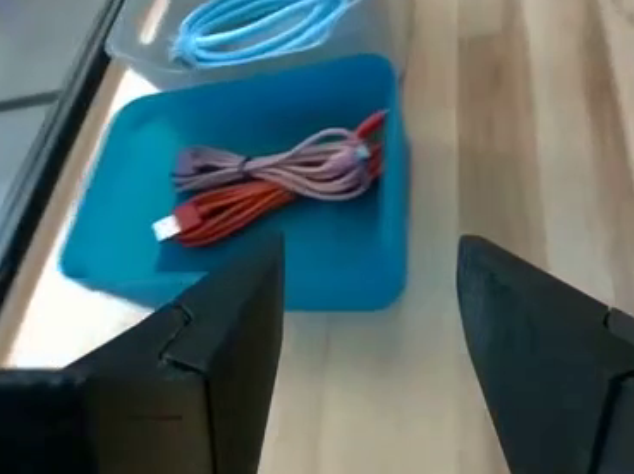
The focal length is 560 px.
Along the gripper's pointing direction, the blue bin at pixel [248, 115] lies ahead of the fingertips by 10.1 inches.
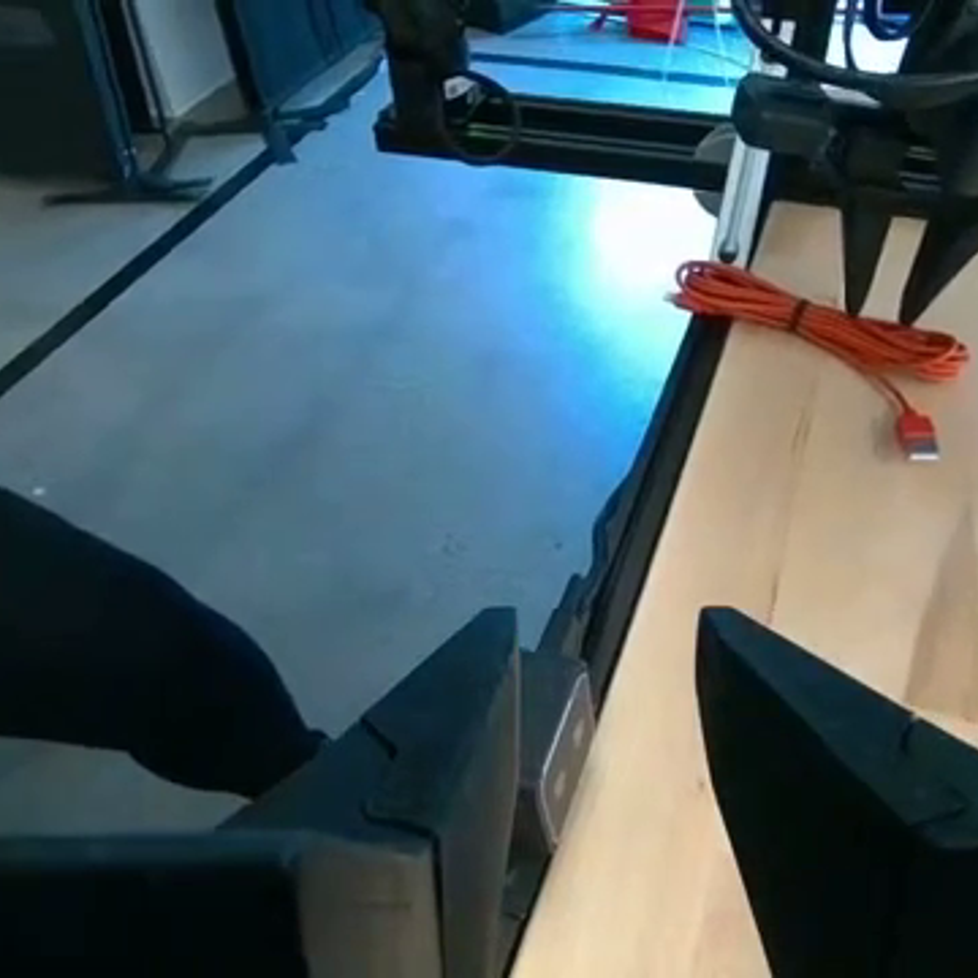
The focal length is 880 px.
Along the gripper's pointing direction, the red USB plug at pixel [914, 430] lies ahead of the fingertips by 11.5 inches.
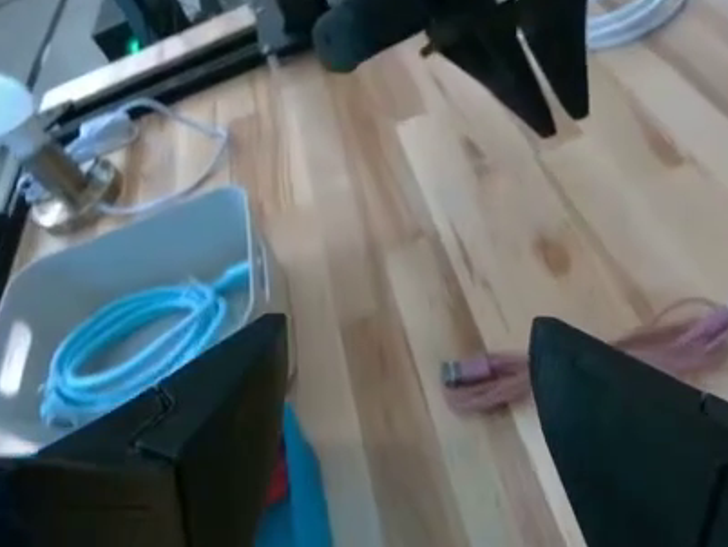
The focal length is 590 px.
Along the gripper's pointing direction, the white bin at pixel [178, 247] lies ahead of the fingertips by 13.3 inches.
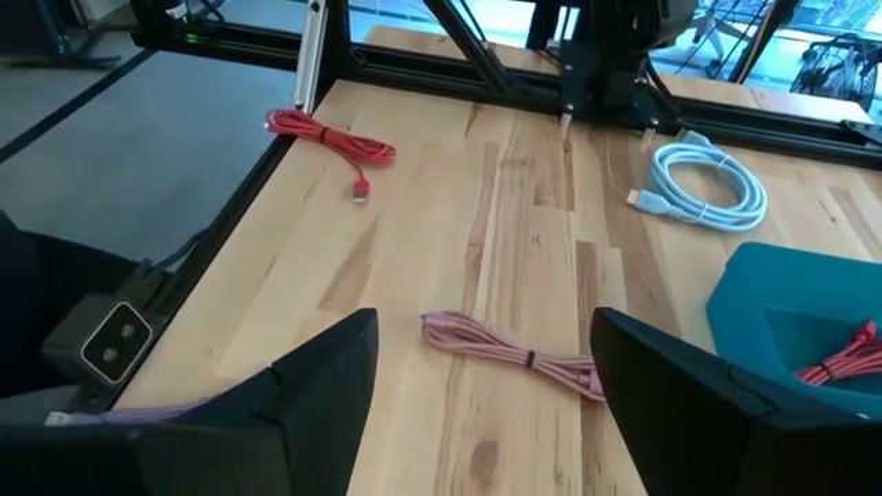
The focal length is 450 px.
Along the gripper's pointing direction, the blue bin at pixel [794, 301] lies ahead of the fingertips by 9.7 inches.
